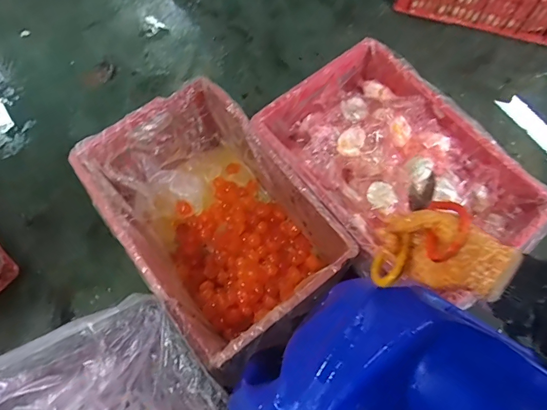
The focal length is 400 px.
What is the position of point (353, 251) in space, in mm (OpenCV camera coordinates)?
(125, 74, 624)

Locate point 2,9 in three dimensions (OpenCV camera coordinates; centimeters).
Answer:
(-77.7, -56.1, 113.9)

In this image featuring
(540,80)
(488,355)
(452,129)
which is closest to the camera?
(488,355)

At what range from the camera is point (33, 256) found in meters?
0.871

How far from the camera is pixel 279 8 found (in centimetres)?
102.2

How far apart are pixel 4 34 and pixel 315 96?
0.942 metres

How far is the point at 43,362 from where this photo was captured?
45.5 cm

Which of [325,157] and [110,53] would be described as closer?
[325,157]

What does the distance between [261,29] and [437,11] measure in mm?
434

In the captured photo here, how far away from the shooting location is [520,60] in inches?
35.38

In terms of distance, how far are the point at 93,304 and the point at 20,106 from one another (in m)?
0.557

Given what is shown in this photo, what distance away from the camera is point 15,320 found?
2.763 feet

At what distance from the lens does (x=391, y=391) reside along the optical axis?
1.437 ft

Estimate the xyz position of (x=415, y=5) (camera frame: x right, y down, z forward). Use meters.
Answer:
(0.363, -0.509, 1.015)

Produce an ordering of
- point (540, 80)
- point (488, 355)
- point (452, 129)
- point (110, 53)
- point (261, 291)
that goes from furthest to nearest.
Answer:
point (110, 53) > point (540, 80) > point (261, 291) > point (452, 129) > point (488, 355)

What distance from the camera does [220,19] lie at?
1.096m

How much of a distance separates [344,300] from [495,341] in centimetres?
17.1

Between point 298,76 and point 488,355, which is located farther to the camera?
point 298,76

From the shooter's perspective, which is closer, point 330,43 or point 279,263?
point 279,263

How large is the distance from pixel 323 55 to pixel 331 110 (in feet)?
1.012

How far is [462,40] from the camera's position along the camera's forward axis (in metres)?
0.906

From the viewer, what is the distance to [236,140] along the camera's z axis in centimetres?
79.5

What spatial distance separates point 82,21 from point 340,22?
2.330 ft
